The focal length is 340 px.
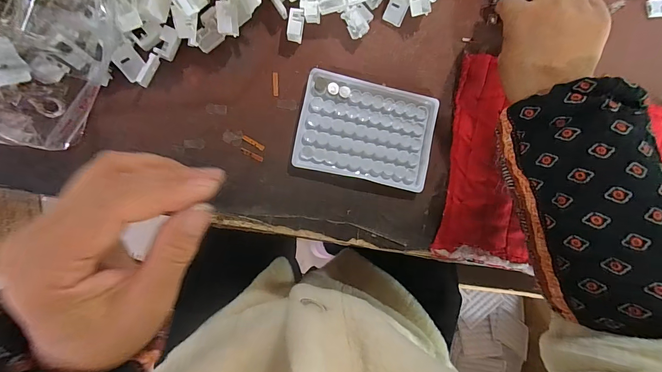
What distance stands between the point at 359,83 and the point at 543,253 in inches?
8.56

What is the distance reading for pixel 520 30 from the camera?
0.268m

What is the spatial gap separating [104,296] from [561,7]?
35.5cm

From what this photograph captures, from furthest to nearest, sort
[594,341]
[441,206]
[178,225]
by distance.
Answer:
[441,206] > [594,341] > [178,225]

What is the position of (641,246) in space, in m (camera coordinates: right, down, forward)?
(0.207, 0.041, 0.220)

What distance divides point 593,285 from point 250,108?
12.12 inches

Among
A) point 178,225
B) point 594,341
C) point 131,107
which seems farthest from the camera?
point 131,107

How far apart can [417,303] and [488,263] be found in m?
0.139

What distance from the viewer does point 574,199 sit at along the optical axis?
0.241 metres

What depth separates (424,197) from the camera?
33.7cm

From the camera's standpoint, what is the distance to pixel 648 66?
0.389 metres

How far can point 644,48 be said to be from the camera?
0.386 metres

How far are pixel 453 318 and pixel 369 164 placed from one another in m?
0.330

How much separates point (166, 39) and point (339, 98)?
158mm

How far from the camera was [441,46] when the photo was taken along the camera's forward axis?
34.5cm

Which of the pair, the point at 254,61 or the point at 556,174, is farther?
the point at 254,61

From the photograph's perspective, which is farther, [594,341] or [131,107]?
[131,107]

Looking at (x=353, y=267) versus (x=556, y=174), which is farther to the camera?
(x=353, y=267)

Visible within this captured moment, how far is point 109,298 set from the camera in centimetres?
16.1

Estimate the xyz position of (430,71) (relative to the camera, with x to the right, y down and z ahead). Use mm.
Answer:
(102, -117, 341)

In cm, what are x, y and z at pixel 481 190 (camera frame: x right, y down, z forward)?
(15.4, 0.4, 34.1)

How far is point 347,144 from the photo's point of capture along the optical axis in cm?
32.3

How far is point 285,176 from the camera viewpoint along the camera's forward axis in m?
0.316
